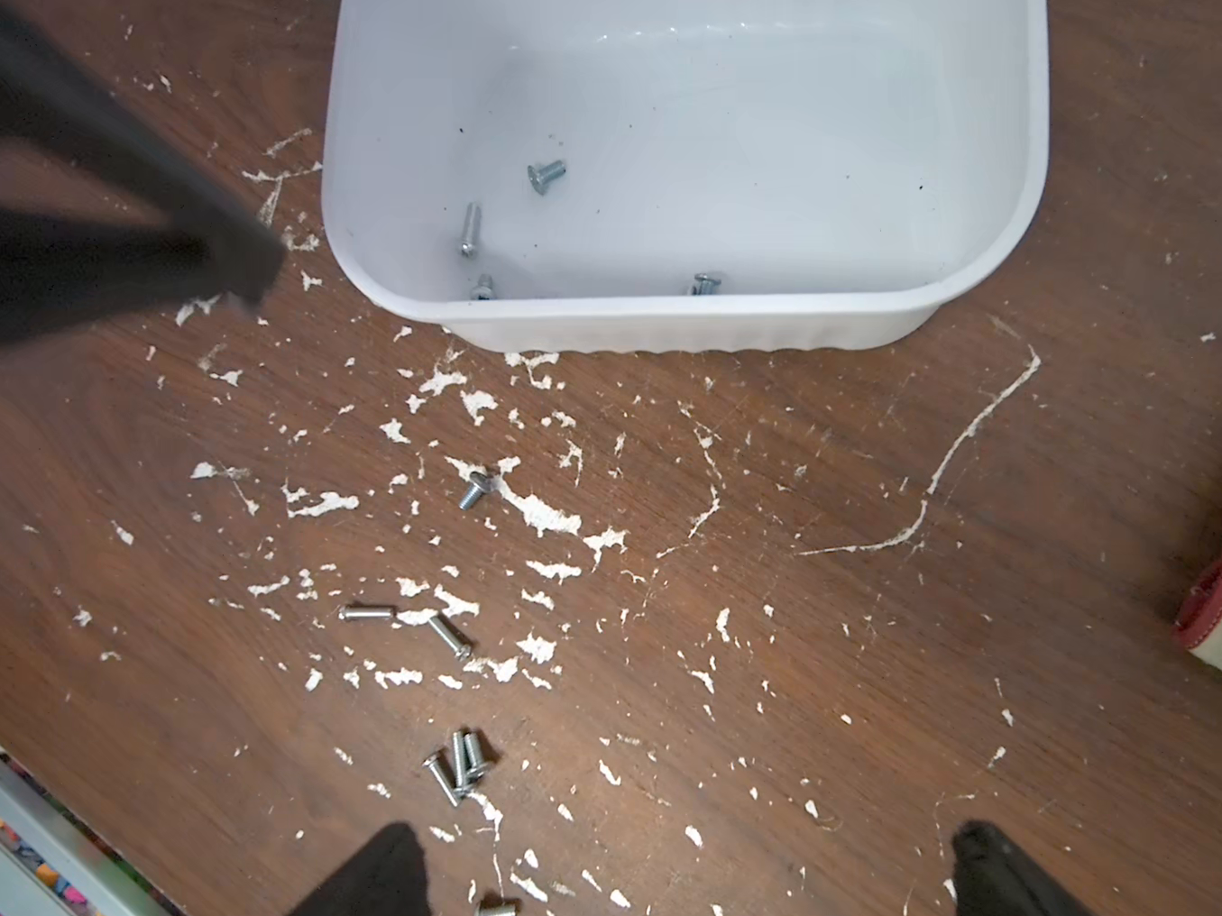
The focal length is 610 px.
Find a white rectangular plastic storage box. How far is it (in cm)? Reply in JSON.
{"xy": [801, 143], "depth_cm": 26.3}
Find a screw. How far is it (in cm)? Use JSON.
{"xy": [435, 760], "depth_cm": 25.2}
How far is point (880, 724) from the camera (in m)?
0.24
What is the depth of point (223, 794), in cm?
26.8
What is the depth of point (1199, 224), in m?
0.24
